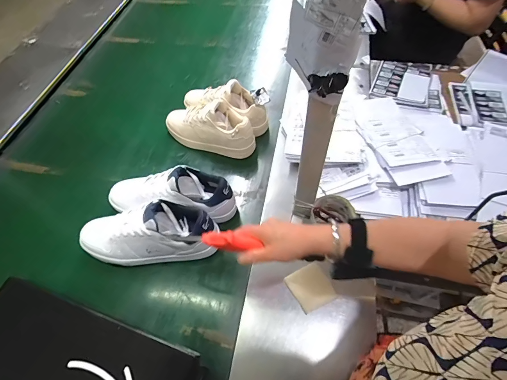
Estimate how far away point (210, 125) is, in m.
0.741
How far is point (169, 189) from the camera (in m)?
0.620
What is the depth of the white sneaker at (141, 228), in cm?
60.7
